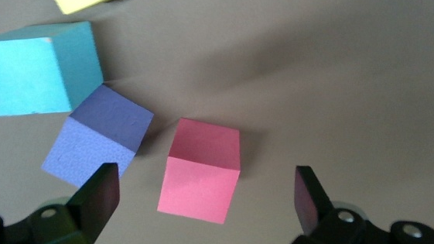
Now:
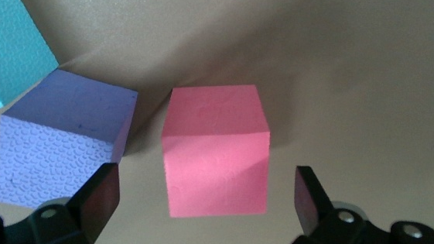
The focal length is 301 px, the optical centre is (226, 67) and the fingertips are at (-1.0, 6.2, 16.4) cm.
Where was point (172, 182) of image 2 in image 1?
[165, 188]
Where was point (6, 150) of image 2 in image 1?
[63, 139]
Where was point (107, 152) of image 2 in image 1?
[130, 157]
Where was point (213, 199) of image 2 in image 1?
[190, 205]
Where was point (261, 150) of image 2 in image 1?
[231, 181]
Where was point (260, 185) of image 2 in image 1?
[224, 204]
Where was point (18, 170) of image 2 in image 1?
[66, 153]
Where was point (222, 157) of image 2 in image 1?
[204, 179]
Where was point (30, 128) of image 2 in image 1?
[84, 129]
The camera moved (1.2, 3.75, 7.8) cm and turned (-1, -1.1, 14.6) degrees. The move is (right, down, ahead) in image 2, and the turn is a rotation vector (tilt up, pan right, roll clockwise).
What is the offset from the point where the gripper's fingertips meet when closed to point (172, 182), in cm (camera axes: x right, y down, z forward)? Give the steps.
In image 1: (165, 188)
Lens distortion: small
Corrected for the turn = (165, 188) rotated by (1, 1.1, -14.6) degrees = (203, 192)
Parallax in x = 203 - 172 = 31 px
Pixels from centre = 203 - 226 = -23 px
Depth = (focal length · move right - pixels from centre · move ahead) / parallax = (301 · 1.2 - (-23) · 7.8) / 31 = (361.2 - (-179.4)) / 31 = 540.6 / 31 = 17.4 cm
Right of the camera = (x - centre x) · depth / focal length = (172 - 226) · 17.4 / 301 = -3.1 cm
Down from the camera = (y - centre y) · depth / focal length = (182 - 67) · 17.4 / 301 = 6.6 cm
From the fingertips = (right, down, depth) - fingertips = (-3.1, 6.6, 17.4) - (-1.0, 6.2, 16.4) = (-2.1, 0.4, 1.0) cm
Would the fingertips close on that exact spot? maybe
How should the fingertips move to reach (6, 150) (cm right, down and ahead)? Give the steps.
In image 1: (63, 139)
Lens distortion: small
Corrected for the turn = (63, 139) rotated by (1, 1.1, -14.6) degrees = (93, 170)
Parallax in x = 93 - 6 = 87 px
Pixels from centre = 93 - 226 = -133 px
Depth = (focal length · move right - pixels from centre · move ahead) / parallax = (301 · 1.2 - (-133) · 7.8) / 87 = (361.2 - (-1037.4)) / 87 = 1398.6 / 87 = 16.1 cm
Right of the camera = (x - centre x) · depth / focal length = (6 - 226) · 16.1 / 301 = -11.8 cm
Down from the camera = (y - centre y) · depth / focal length = (150 - 67) · 16.1 / 301 = 4.4 cm
From the fingertips = (right, down, depth) - fingertips = (-11.8, 4.4, 16.1) - (-1.0, 6.2, 16.4) = (-10.8, -1.8, -0.3) cm
Would the fingertips close on that exact spot? no
